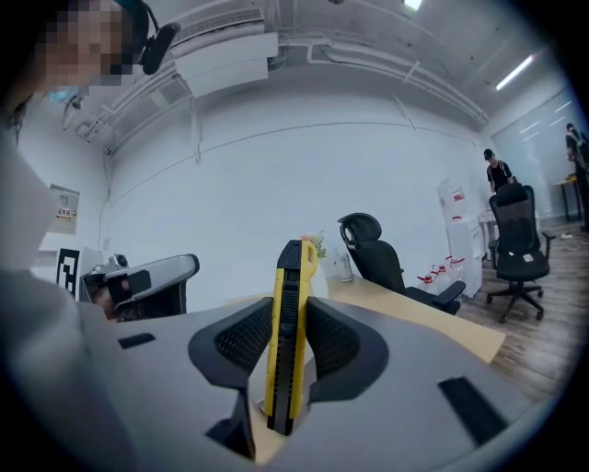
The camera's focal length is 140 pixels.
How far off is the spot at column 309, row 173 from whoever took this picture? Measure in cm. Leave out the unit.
112.4
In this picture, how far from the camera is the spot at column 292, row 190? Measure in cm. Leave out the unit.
110.7
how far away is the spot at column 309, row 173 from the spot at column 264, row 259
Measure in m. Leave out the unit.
0.797
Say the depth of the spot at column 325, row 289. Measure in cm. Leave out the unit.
62.4
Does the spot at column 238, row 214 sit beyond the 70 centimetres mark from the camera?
Yes
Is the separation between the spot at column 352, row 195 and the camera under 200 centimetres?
Yes
